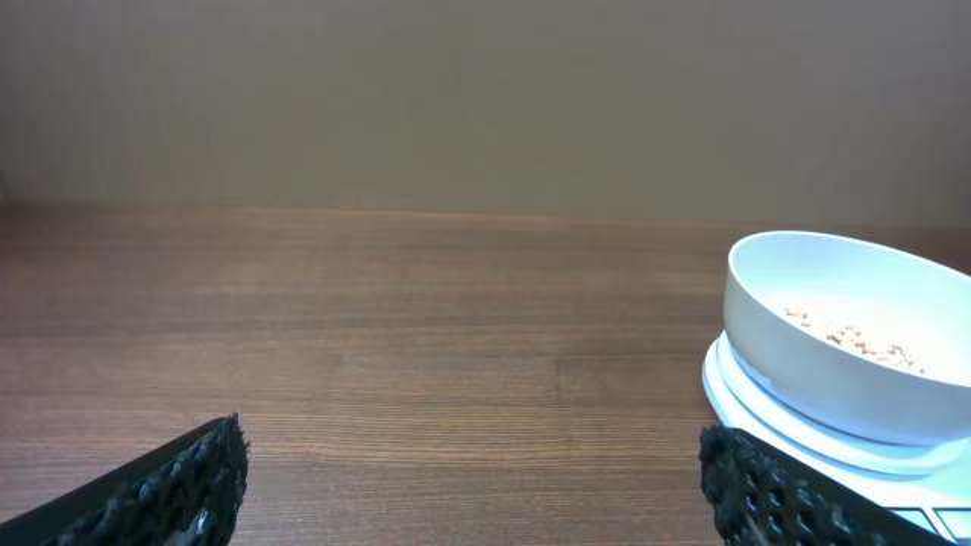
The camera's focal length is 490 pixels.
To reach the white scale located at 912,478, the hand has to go right.
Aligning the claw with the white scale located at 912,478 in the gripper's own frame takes 24.0 cm to the right and 15.1 cm down.
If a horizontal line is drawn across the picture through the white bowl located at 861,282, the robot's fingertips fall below it.
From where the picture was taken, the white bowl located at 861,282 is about 35.9 cm away.
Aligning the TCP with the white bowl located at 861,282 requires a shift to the right.
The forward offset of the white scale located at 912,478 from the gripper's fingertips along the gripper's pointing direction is 12.5 cm.
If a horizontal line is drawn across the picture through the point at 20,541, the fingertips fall above it.
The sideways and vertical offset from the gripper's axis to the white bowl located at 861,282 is 27.6 cm to the right and 9.1 cm down.
